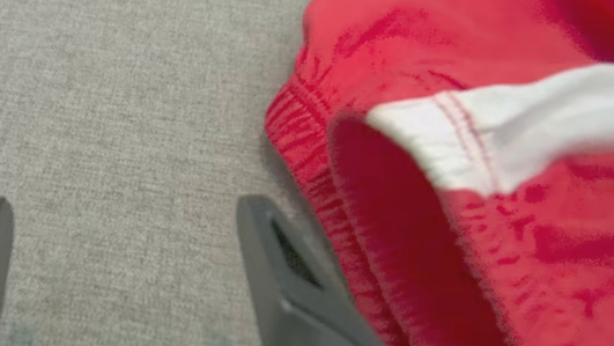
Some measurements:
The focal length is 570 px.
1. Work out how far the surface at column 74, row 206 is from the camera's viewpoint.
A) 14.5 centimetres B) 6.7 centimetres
A
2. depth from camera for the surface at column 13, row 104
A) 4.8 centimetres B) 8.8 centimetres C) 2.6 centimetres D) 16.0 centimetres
D
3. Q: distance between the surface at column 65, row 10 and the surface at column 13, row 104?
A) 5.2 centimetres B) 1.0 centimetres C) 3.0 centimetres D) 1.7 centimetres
A
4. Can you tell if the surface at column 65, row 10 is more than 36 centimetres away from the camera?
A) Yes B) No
B
